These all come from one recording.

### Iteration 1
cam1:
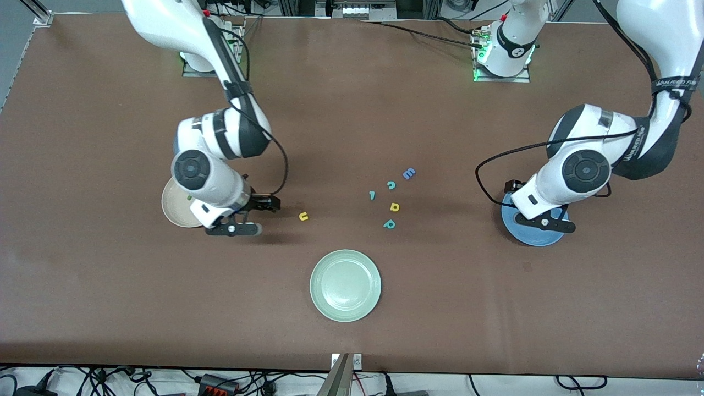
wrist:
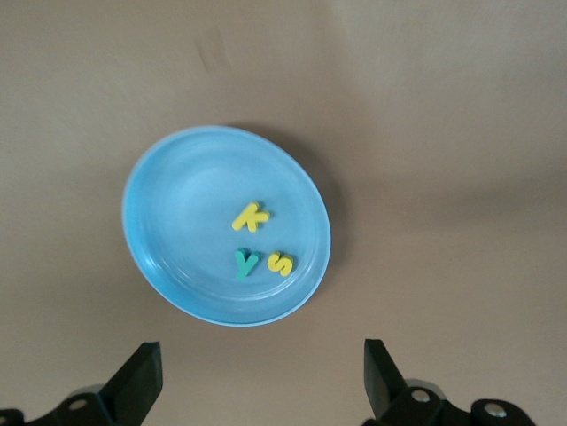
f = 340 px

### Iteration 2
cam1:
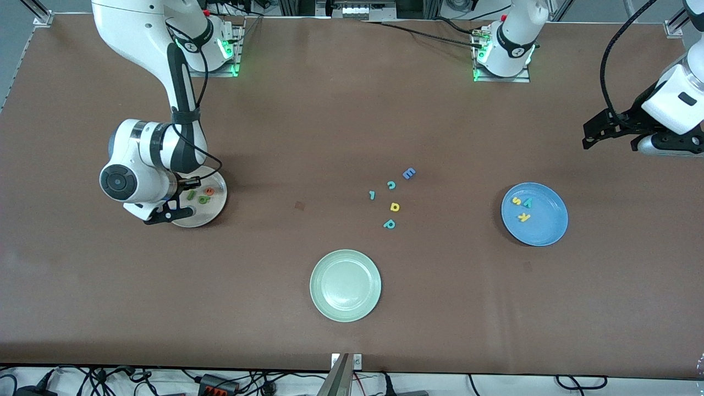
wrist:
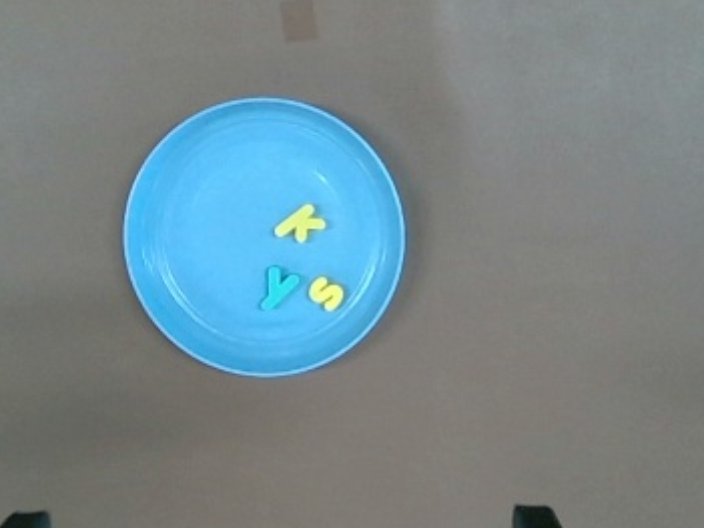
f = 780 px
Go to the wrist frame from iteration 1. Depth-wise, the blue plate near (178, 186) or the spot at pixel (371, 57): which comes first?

the spot at pixel (371, 57)

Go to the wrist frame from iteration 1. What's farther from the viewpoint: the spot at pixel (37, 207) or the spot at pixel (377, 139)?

the spot at pixel (37, 207)

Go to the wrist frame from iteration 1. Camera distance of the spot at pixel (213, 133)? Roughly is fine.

29 centimeters

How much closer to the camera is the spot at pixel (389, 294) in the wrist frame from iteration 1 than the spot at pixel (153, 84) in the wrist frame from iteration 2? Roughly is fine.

22 centimeters

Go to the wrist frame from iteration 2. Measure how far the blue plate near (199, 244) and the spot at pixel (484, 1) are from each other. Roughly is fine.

27 centimeters

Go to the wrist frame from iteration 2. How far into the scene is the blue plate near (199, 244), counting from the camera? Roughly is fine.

56 centimeters

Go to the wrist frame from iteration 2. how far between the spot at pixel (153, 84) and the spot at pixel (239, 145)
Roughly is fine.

8 centimeters

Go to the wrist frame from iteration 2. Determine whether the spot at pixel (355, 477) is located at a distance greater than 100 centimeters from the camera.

no

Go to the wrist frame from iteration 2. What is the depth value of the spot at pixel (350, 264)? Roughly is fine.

57 centimeters

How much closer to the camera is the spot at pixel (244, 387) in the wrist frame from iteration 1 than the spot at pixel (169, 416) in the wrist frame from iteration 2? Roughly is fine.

18 centimeters

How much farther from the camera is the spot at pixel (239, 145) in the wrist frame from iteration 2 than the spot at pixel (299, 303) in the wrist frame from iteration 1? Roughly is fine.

22 centimeters

